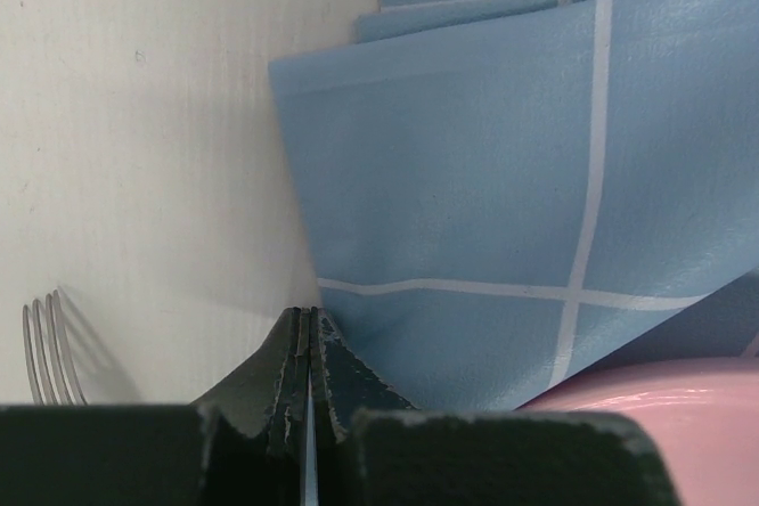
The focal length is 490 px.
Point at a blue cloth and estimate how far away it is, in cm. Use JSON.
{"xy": [505, 261], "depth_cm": 12.5}
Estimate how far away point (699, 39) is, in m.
0.099
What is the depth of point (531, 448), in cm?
3.0
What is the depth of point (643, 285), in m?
0.114
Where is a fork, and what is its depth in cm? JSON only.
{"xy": [48, 361], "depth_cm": 18.0}
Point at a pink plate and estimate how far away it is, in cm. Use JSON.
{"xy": [709, 406], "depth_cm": 12.9}
